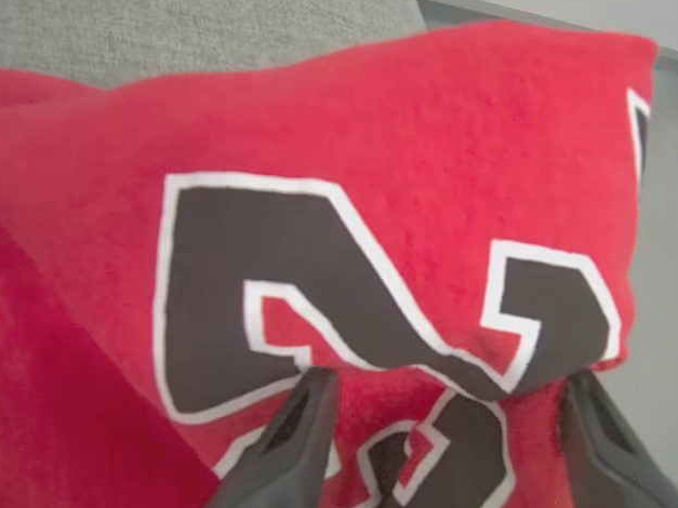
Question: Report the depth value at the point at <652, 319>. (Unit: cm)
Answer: 63.5 cm.

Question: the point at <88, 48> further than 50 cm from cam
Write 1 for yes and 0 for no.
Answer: 0

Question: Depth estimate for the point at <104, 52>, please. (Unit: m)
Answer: 0.229 m.

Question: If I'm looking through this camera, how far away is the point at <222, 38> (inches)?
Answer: 10.2 in.

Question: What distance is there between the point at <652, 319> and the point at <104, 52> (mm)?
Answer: 657 mm.

